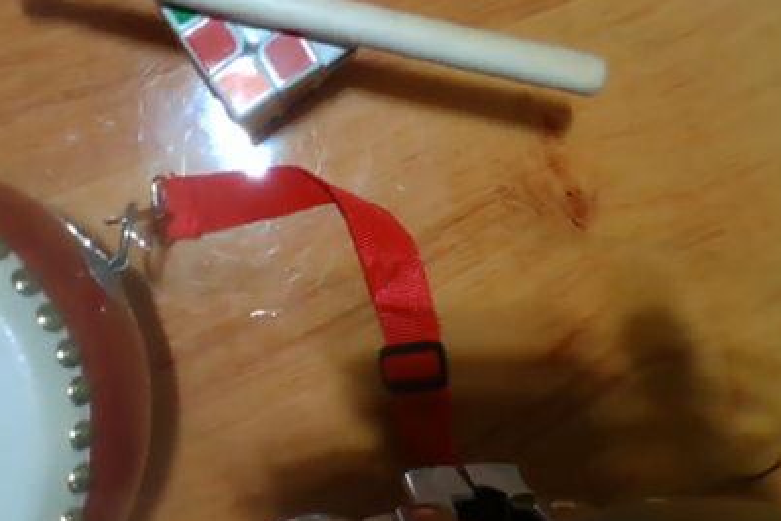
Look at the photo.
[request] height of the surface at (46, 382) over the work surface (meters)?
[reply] Roughly 0.111 m.
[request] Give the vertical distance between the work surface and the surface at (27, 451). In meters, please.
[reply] Roughly 0.112 m.
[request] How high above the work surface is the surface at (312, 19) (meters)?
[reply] Roughly 0.067 m.
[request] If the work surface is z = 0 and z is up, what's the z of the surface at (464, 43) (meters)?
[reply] Roughly 0.071 m.
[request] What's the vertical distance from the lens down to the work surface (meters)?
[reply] Roughly 0.376 m.
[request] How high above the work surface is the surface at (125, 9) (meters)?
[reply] Roughly 0.000 m.
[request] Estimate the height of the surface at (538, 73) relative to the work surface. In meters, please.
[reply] Roughly 0.069 m.
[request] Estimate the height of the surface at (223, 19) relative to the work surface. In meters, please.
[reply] Roughly 0.058 m.
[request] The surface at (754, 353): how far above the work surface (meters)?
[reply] Roughly 0.000 m.
